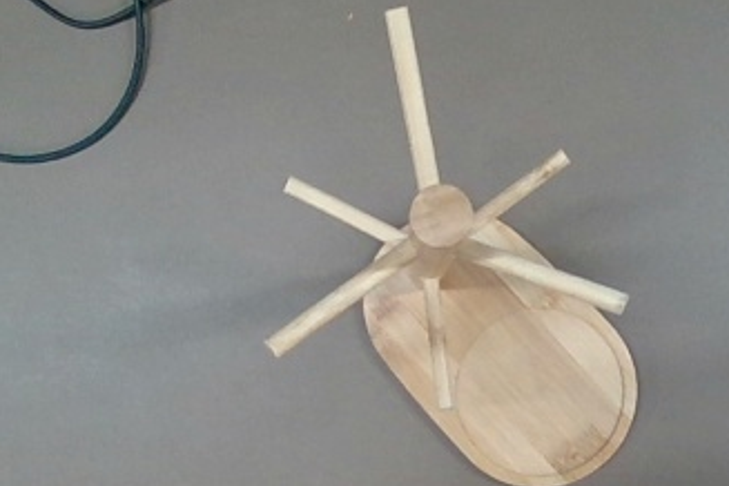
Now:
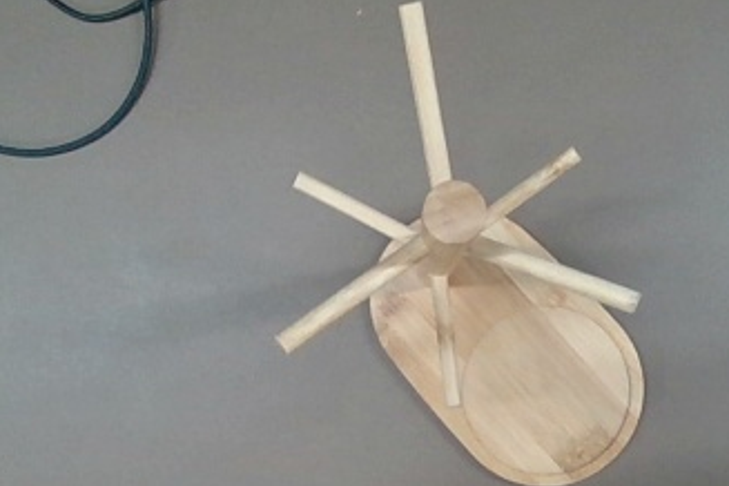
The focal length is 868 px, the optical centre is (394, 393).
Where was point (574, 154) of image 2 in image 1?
[562, 157]
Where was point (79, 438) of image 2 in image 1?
[74, 443]
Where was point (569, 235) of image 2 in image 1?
[561, 237]
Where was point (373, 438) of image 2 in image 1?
[367, 440]
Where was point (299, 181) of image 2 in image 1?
[290, 186]
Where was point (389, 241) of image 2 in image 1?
[380, 245]
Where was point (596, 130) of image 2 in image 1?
[587, 132]
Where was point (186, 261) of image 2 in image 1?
[179, 266]
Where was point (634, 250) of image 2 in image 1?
[626, 252]
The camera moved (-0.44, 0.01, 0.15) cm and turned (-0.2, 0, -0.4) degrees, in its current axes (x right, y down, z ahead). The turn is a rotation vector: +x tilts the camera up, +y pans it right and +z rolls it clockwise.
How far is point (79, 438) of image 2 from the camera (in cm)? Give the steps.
In image 1: (74, 443)
Lens distortion: small
With the camera's turn undone = (74, 443) rotated by (0.2, 0, 0.4) degrees = (74, 438)
Shift in x = 74 - 79 = -5 px, too small to triangulate
Estimated depth ≈ 62.5 cm
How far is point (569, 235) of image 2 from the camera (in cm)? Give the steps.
In image 1: (561, 237)
Lens distortion: small
With the camera's turn undone = (561, 237) rotated by (0.2, 0, 0.4) degrees = (562, 235)
Shift in x = 562 - 569 = -7 px, too small to triangulate
Estimated depth ≈ 61.4 cm
